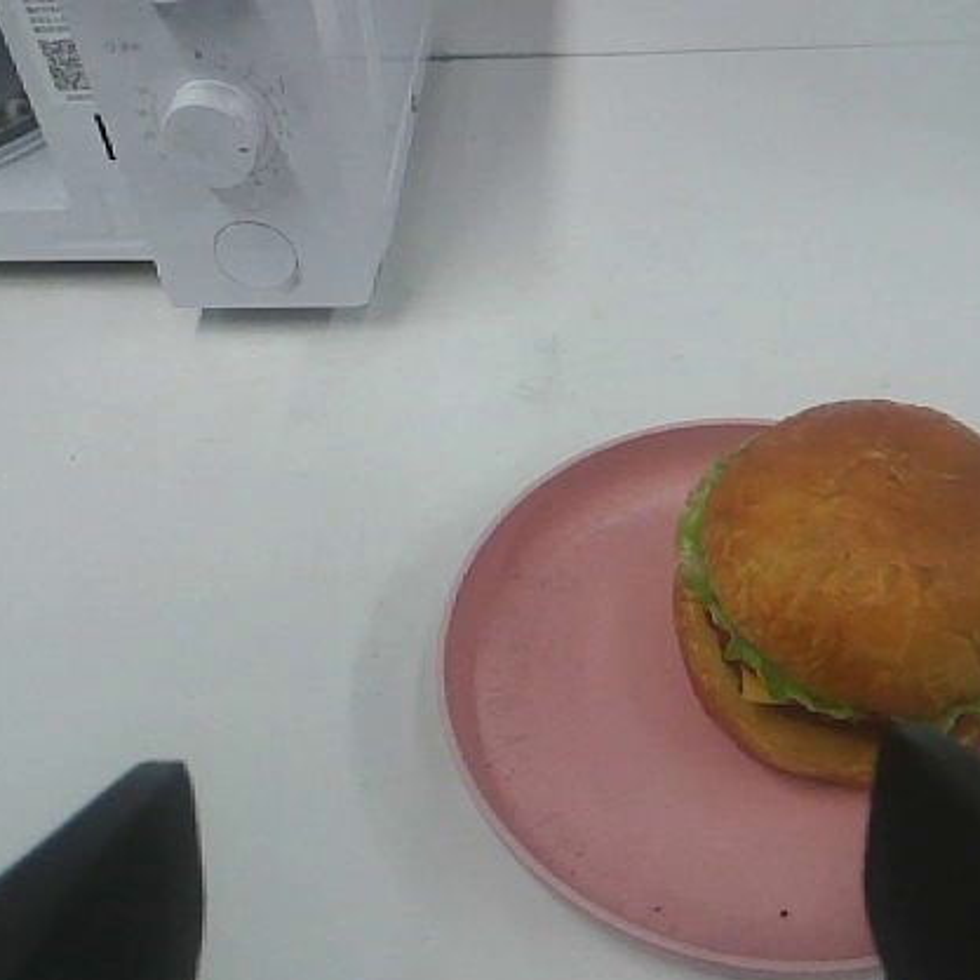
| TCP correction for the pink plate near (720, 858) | Right: 6.9 centimetres / down: 16.0 centimetres. |
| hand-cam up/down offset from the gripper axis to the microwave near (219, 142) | Up: 4.6 centimetres. |
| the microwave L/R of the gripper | Left. |
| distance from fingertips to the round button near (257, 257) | 43.1 centimetres. |
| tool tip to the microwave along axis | 37.1 centimetres. |
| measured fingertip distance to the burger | 22.6 centimetres. |
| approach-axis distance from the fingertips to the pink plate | 20.6 centimetres. |
